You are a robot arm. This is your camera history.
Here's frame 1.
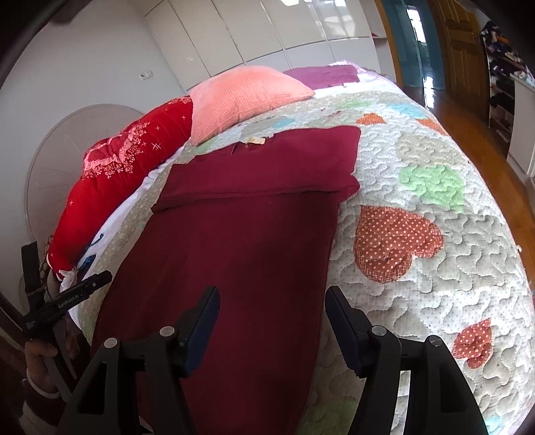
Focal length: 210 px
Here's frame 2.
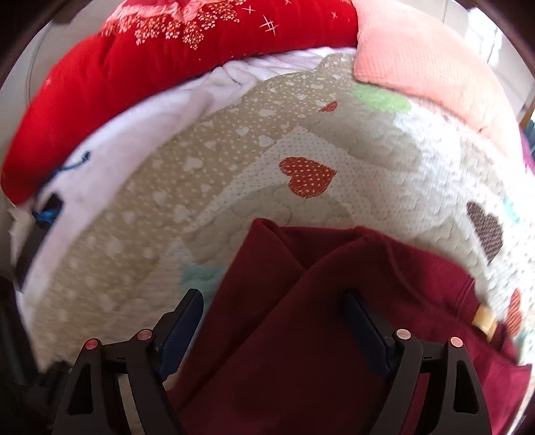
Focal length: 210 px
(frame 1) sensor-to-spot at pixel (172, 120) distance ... 71.4 centimeters.
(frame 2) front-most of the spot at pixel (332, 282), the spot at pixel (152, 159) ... The spot at pixel (332, 282).
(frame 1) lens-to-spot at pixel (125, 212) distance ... 56.9 centimeters.
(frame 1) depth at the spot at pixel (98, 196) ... 53.0 centimeters.
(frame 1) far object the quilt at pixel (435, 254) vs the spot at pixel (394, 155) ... The spot at pixel (394, 155).
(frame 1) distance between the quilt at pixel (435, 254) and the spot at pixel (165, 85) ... 287.4 centimeters.
